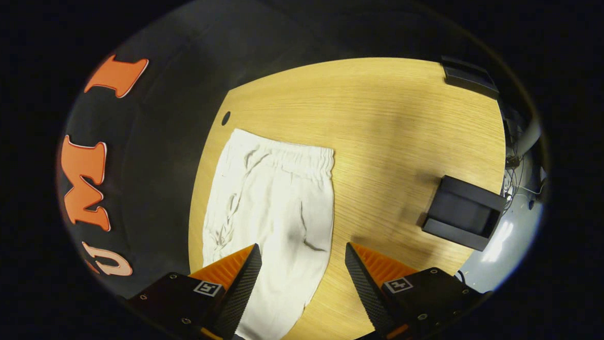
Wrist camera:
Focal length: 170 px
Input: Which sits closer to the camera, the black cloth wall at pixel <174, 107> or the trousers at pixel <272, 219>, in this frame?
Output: the trousers
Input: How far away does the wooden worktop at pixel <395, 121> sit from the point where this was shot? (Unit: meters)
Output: 0.153 meters
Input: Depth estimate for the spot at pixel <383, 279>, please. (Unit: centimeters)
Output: 6.9 centimeters
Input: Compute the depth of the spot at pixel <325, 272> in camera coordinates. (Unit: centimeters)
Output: 15.9 centimeters
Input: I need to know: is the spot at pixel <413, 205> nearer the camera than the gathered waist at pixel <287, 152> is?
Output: yes
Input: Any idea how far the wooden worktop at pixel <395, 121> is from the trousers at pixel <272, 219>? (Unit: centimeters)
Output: 21.4 centimeters
